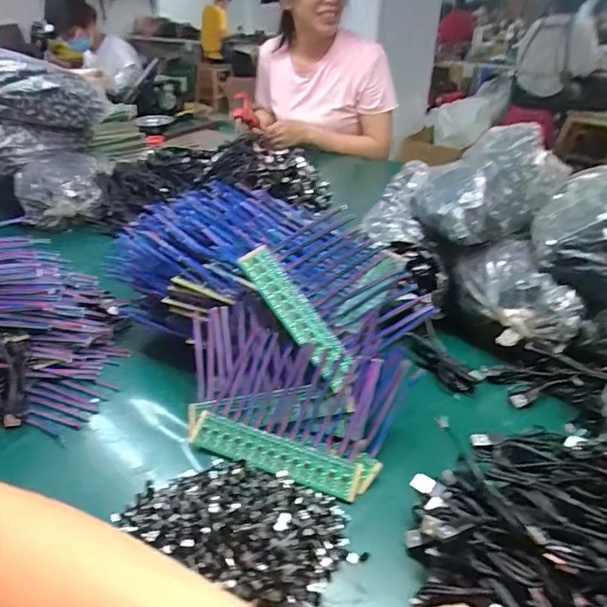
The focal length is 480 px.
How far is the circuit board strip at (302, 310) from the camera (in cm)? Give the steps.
Edges: (247, 252), (345, 379)
Physical span ~ 16.1 cm
Span in the image = sqrt((345 - 247)**2 + (379 - 252)**2) = 160 px
Depth = focal length * physical span / span in the image = 480 * 16.1 / 160 = 48.3 cm
